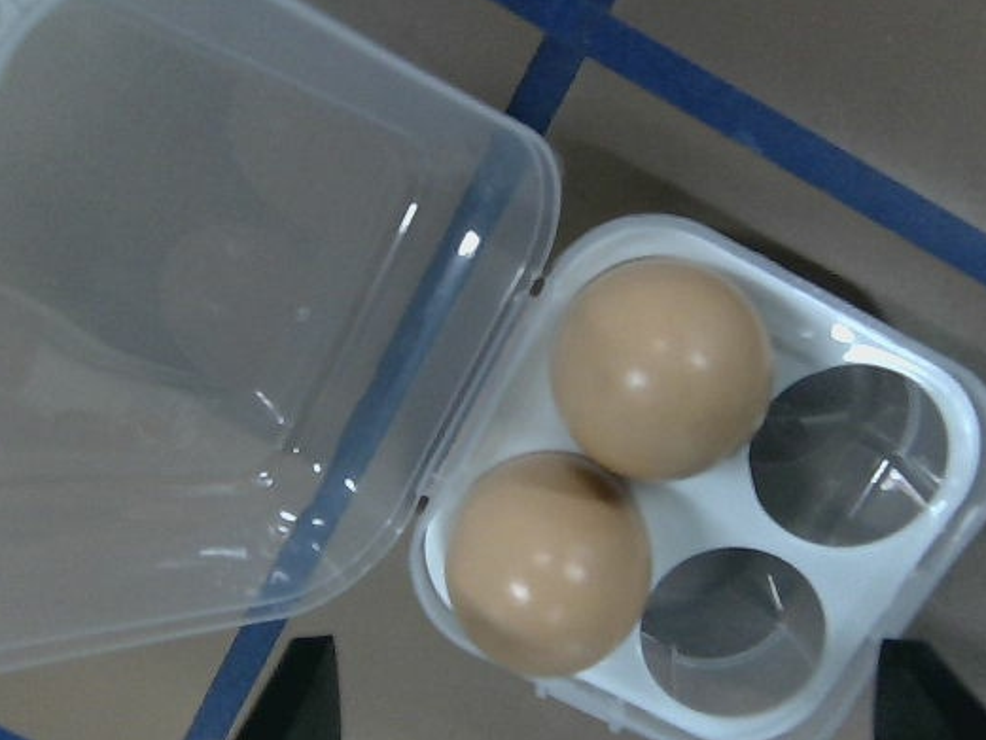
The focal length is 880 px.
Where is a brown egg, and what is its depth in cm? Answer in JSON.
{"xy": [549, 557], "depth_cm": 16.1}
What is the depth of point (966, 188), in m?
0.196
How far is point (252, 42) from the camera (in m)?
0.189
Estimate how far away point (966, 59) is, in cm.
18.9
